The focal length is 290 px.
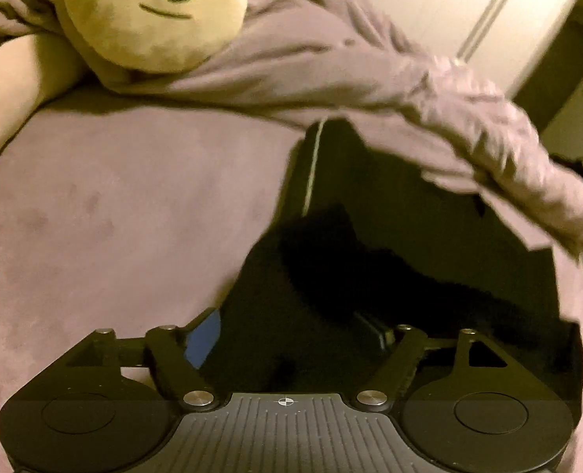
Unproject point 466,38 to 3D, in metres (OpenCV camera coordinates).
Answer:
(1.138, -1.284, 1.320)

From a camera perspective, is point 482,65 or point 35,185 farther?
point 482,65

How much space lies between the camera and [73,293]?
0.582 ft

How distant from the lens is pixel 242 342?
0.629 feet

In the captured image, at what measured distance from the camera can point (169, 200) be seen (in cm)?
26.0

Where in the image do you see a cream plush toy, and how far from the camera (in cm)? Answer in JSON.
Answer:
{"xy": [154, 22], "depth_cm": 23.2}

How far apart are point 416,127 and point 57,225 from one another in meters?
0.540

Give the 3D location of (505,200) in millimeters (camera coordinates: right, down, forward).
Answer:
(476, -82, 525)

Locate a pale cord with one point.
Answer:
[313, 167]

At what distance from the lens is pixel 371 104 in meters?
0.426

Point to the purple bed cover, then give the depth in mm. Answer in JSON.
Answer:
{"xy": [107, 218], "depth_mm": 225}

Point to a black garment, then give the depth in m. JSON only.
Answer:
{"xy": [421, 234], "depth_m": 0.334}

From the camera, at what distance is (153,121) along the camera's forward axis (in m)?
0.314

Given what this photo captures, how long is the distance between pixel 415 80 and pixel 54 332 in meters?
0.582

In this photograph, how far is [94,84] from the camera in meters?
0.318

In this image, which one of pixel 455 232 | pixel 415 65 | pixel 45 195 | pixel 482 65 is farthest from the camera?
pixel 482 65

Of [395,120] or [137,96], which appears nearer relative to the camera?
[137,96]

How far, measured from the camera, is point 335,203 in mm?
297

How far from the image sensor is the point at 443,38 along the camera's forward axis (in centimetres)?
138.1

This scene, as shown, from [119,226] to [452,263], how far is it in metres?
0.367

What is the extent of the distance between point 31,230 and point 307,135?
32.5 centimetres
